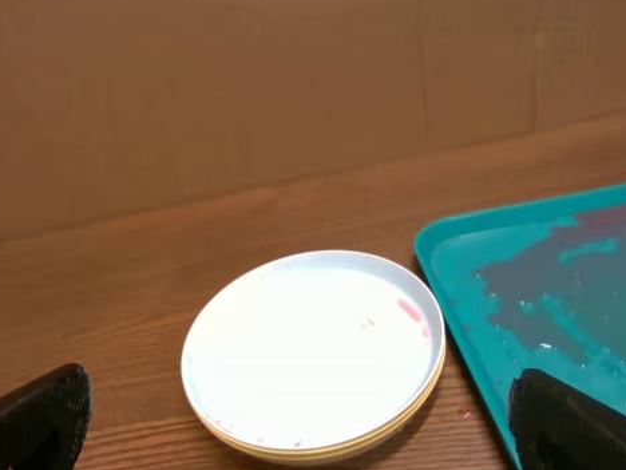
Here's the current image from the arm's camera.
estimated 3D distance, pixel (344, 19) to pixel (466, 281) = 14.1 in
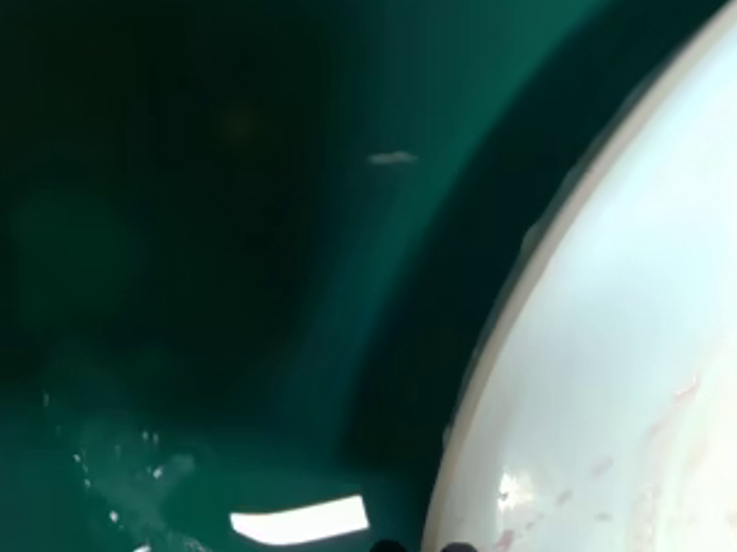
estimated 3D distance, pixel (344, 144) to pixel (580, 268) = 1.3 in
